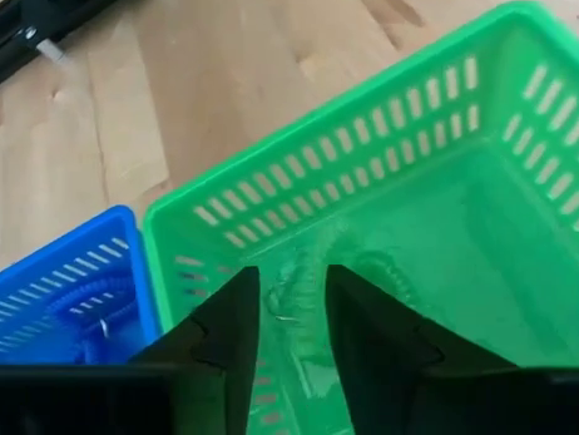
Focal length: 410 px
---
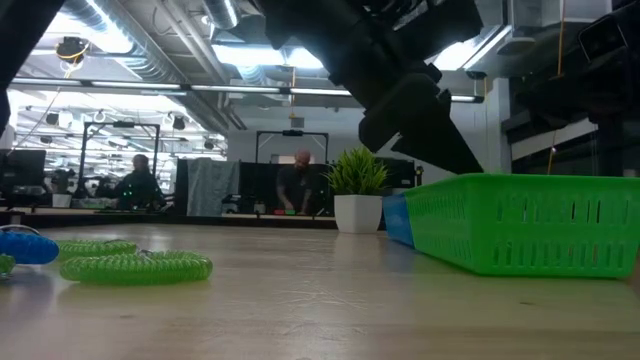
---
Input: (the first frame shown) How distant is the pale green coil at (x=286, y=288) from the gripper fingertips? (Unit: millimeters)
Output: The gap is 70 mm.
